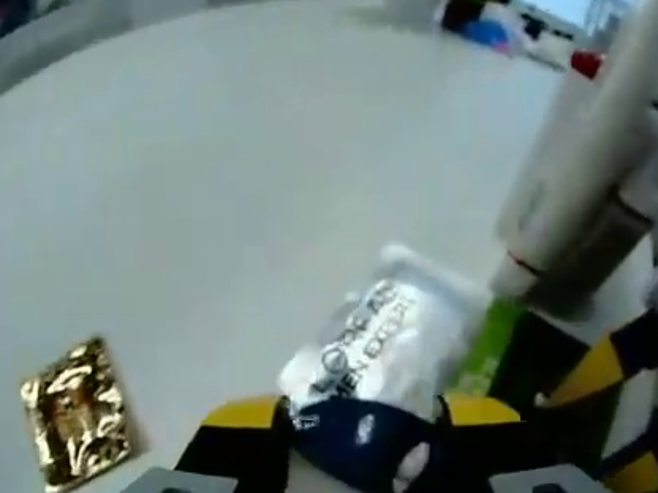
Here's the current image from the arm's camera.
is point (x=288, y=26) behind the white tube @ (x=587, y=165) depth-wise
Yes
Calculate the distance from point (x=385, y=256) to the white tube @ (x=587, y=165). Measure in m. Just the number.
0.114
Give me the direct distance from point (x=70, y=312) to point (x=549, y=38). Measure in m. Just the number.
1.342
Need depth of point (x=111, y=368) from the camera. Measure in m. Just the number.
0.127
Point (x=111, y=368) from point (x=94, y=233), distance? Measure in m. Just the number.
0.101
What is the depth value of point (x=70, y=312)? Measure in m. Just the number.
0.144
